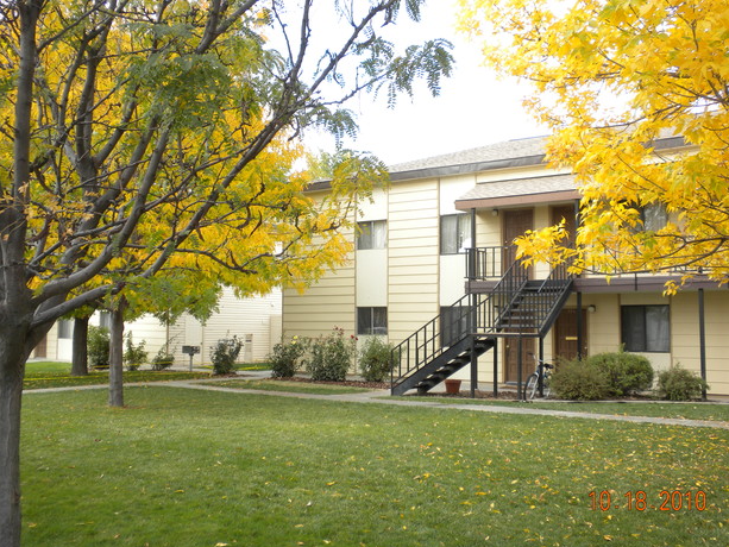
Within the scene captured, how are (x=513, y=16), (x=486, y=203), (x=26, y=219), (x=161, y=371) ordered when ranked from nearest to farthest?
(x=26, y=219) < (x=513, y=16) < (x=486, y=203) < (x=161, y=371)

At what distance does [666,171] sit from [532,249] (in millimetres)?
1874

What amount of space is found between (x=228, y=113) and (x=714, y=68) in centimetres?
612

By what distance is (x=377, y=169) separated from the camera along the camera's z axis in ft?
15.7

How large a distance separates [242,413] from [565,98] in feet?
25.4

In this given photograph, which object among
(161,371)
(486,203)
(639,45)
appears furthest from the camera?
(161,371)

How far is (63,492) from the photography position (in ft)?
21.1

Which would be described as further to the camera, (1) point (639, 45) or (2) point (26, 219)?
(1) point (639, 45)

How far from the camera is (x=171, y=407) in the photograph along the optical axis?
42.0ft

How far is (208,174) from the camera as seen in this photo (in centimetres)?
554

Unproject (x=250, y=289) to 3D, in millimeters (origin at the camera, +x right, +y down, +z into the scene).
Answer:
(-2265, 318, 12805)

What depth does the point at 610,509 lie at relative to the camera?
583cm

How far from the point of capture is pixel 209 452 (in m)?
8.11

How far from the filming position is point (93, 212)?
4238mm

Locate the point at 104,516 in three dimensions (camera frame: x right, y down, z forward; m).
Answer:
(-2.31, 2.15, 5.73)

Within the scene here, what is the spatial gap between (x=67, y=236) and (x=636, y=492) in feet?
18.3

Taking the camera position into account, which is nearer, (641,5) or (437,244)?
(641,5)

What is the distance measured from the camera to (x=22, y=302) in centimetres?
403

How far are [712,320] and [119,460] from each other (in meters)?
14.0

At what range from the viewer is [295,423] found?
1041cm

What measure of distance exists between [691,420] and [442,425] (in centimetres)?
427

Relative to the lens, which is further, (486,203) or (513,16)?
(486,203)

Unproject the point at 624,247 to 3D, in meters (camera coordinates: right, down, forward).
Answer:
(2.75, -0.27, 6.79)
